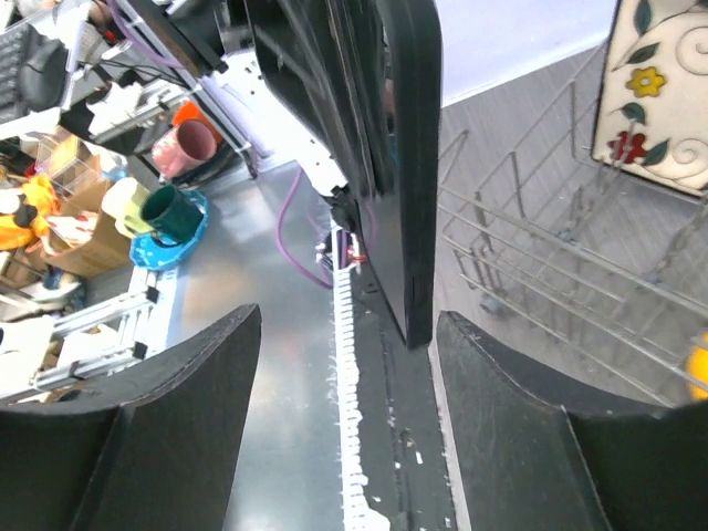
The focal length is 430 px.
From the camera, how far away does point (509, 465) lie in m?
0.080

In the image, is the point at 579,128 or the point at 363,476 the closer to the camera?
the point at 363,476

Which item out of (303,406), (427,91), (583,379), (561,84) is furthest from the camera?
(561,84)

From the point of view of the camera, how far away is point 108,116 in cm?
124.8

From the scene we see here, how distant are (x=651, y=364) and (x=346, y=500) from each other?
1.195 feet

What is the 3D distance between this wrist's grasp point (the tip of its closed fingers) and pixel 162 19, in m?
0.411

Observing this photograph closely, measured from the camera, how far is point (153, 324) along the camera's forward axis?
790 millimetres

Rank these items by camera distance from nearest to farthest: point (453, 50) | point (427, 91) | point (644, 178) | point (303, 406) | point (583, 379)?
point (427, 91) < point (583, 379) < point (644, 178) < point (303, 406) < point (453, 50)

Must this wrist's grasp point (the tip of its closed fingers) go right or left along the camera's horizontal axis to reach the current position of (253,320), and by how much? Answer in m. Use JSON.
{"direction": "left", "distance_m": 0.030}

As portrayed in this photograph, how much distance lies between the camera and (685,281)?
1.522ft

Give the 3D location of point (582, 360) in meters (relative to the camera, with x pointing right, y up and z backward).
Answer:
(0.251, -0.105, -0.475)

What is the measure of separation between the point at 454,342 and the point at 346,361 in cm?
48.5

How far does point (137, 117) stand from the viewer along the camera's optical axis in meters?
1.237

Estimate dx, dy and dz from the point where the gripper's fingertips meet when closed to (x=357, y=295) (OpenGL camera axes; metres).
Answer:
(0.006, -0.028, -0.490)

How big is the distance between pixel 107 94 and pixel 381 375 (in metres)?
1.232

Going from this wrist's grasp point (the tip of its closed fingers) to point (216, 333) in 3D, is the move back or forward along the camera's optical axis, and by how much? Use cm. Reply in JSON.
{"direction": "back", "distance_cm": 3.7}

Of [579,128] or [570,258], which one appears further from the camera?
[579,128]

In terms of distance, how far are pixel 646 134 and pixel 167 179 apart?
0.841 meters

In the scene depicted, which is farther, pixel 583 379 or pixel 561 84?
pixel 561 84

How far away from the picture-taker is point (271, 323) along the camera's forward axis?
26.89 inches

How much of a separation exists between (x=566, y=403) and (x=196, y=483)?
0.075 metres

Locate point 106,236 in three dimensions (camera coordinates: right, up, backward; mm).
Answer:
(-1256, 145, -2171)

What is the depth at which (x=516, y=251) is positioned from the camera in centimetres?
57.2

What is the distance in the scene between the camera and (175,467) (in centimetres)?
8.1

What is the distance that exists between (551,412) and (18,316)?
281.3 centimetres

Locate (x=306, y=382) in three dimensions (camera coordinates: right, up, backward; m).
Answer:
(-0.068, -0.163, -0.603)

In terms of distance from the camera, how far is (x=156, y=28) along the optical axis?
0.420 meters
